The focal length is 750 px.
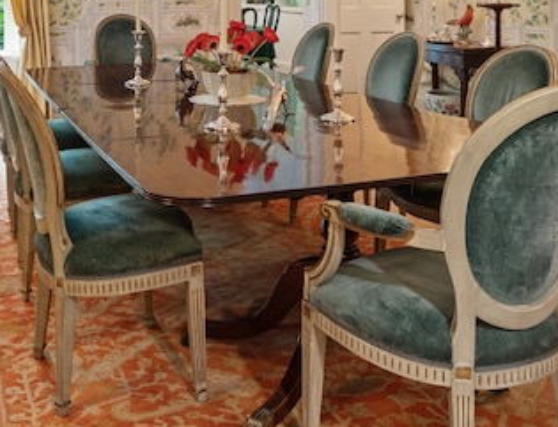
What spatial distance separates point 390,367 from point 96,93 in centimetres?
196

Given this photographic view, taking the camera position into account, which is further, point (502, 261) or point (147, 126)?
point (147, 126)

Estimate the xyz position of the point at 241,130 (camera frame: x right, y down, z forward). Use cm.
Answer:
(-12, -26, 236)

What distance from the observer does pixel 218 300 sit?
2.83 meters

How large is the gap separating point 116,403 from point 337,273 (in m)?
0.74

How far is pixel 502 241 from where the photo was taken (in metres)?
1.56

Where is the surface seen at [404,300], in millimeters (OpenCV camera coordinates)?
(261, 181, 1676)

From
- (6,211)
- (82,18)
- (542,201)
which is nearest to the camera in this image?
(542,201)

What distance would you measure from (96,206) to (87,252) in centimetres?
28

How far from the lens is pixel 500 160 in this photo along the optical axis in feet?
4.89

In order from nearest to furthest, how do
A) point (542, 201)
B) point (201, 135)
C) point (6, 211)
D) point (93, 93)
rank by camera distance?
point (542, 201)
point (201, 135)
point (93, 93)
point (6, 211)

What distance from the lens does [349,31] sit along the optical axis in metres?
6.58

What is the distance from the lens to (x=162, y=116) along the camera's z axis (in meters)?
2.57

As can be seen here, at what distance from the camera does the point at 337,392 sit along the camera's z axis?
86.9 inches

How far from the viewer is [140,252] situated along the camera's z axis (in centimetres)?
196

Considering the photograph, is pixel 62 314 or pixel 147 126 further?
pixel 147 126

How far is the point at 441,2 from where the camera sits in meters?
6.48

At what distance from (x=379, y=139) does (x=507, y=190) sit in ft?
2.52

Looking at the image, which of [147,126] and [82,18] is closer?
[147,126]

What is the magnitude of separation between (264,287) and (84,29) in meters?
3.53

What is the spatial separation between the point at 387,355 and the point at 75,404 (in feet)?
2.96

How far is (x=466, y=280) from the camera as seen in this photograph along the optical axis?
156cm

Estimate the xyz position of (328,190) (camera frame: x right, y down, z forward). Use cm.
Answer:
(11, -5, 172)
